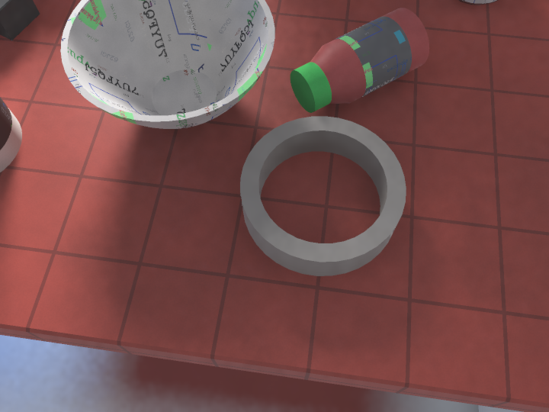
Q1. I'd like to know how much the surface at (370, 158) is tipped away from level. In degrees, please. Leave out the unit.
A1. 90

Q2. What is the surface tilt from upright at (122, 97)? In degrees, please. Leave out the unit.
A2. 36

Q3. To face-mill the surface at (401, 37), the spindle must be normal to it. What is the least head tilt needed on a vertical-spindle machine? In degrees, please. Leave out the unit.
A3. 26

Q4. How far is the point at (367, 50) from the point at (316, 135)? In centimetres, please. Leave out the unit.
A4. 6.3

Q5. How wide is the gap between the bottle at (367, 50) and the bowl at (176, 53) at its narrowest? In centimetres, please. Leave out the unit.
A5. 2.3

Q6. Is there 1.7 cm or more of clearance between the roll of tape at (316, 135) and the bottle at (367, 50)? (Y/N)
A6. N

